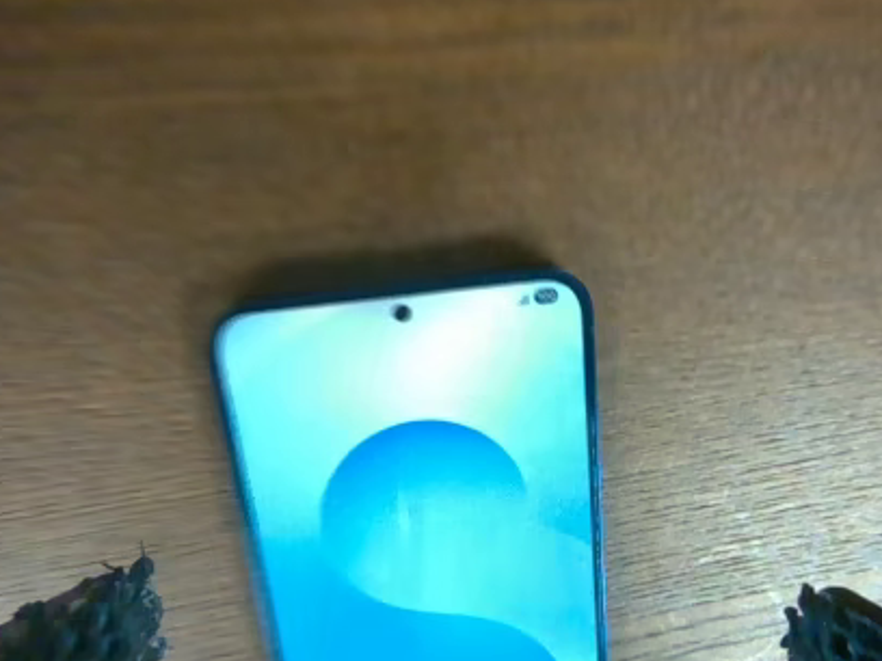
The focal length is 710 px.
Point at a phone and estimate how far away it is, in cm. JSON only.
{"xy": [411, 394], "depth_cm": 13.9}
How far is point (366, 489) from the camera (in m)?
0.14
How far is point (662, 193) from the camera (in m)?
0.15
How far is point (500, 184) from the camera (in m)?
0.14
